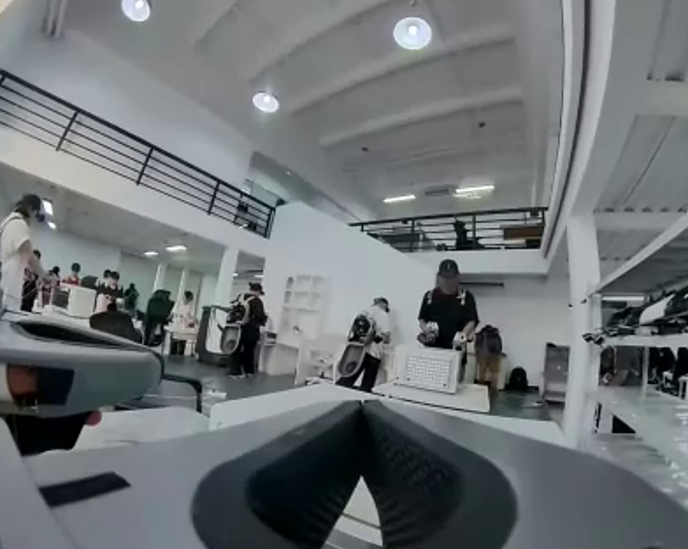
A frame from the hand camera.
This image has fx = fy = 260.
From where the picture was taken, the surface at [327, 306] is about 4.44 m away.
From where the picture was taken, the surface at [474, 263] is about 4.79 m away.
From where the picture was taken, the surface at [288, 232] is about 5.47 m away.
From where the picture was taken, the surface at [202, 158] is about 4.75 m away.
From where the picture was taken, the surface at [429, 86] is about 4.19 m away.
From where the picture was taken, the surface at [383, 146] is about 6.04 m away.
